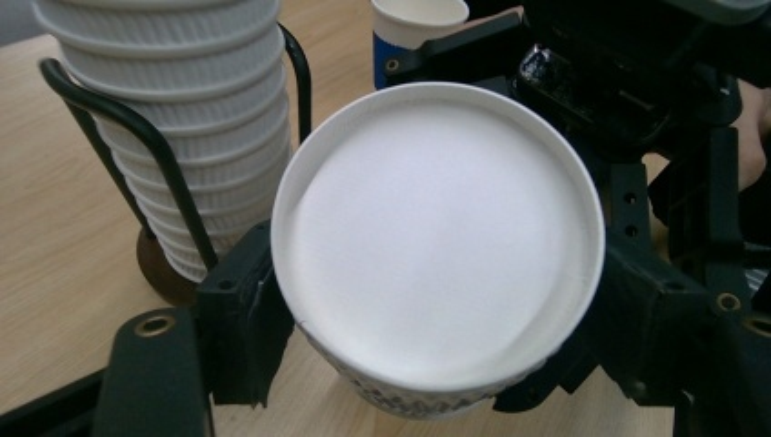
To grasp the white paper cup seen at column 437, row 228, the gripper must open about 57 mm.
